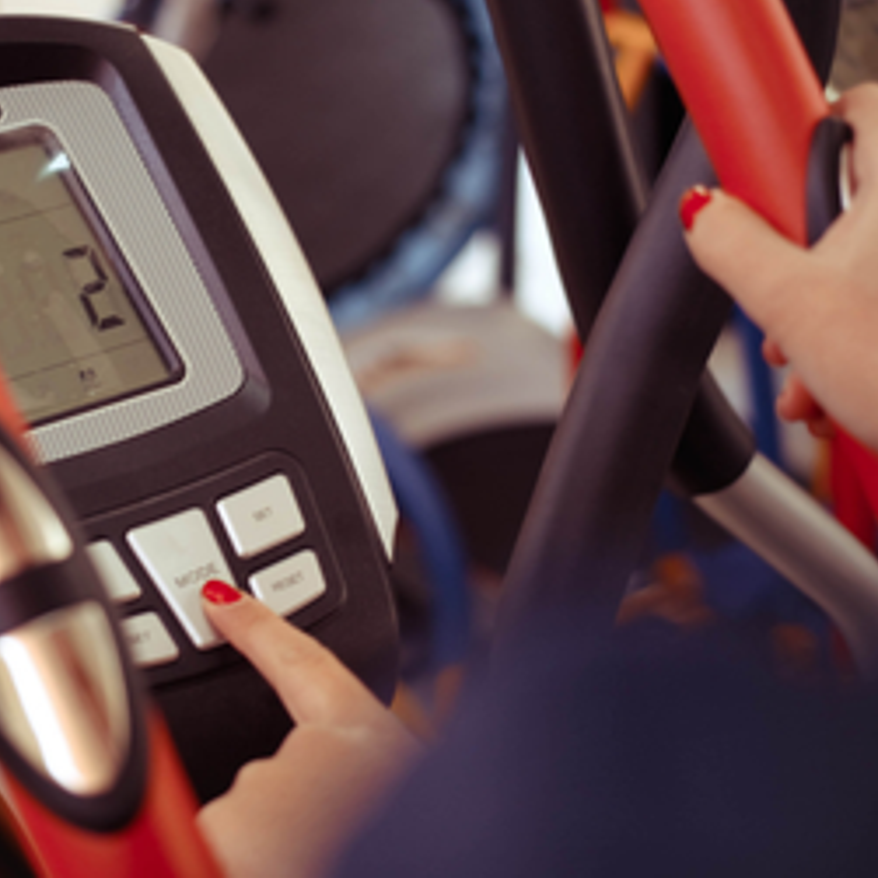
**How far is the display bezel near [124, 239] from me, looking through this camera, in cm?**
54.2cm

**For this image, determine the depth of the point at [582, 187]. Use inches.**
21.0in

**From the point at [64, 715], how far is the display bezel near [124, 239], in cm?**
21.5cm

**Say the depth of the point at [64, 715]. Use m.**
0.353m

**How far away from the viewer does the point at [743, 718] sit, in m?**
0.385m

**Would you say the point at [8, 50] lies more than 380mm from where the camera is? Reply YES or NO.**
YES

